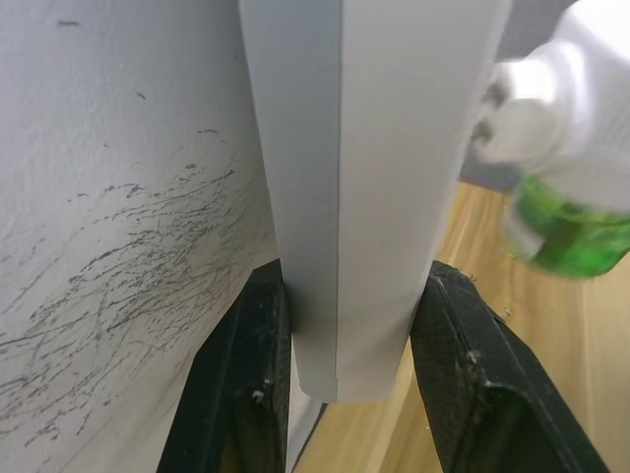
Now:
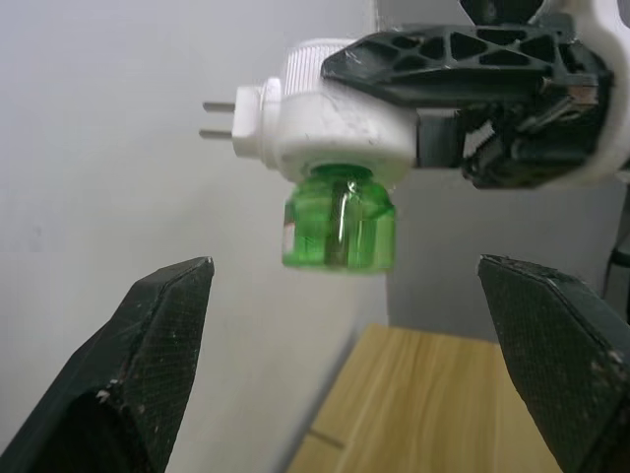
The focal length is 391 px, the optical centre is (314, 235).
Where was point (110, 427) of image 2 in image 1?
on the gripper
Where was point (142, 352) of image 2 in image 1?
on the gripper
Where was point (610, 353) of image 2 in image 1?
on the gripper
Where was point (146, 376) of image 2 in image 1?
on the gripper
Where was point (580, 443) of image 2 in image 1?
on the gripper
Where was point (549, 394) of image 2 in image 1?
on the gripper
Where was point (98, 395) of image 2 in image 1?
on the gripper
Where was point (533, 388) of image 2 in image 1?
on the gripper
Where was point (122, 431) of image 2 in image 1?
on the gripper
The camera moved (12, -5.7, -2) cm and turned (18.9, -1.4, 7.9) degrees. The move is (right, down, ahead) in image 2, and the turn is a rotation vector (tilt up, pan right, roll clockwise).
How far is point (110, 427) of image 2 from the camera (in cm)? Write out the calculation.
In image 1: it moves with the camera, so can't triangulate
Estimated depth ~ 5.8 cm
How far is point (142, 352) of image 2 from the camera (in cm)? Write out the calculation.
In image 1: it moves with the camera, so can't triangulate
Estimated depth ~ 6.3 cm
